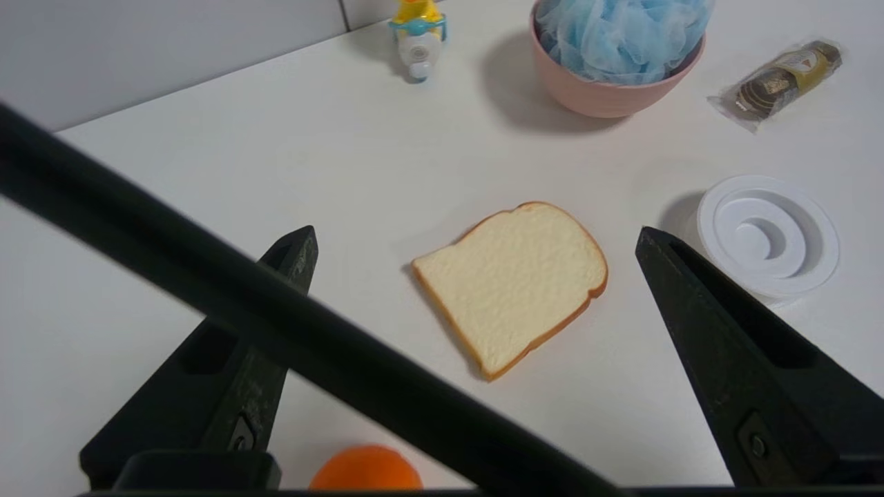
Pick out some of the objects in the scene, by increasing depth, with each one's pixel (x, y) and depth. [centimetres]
1. orange ball: [369, 467]; 25.1 cm
2. white bread slice: [523, 274]; 34.5 cm
3. white plastic lid container: [766, 234]; 35.4 cm
4. pink bowl: [580, 95]; 38.0 cm
5. wrapped snack: [777, 83]; 40.3 cm
6. yellow toy figure: [420, 30]; 42.7 cm

